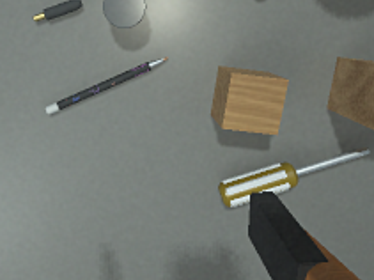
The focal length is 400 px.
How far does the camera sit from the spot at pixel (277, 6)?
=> Around 348 mm.
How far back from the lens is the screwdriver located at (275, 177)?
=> Close to 371 mm.
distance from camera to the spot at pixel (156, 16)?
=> It's 335 mm away.
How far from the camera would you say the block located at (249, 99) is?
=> Around 323 mm.
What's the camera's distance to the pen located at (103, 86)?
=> It's 339 mm away.
